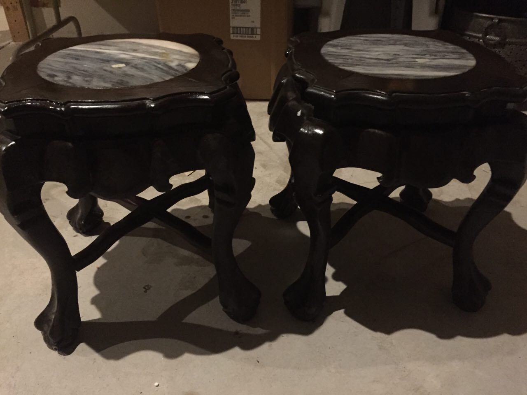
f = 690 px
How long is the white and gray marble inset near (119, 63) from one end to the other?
28 centimetres.
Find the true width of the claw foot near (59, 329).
8 centimetres.
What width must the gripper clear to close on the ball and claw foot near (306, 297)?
8 centimetres.
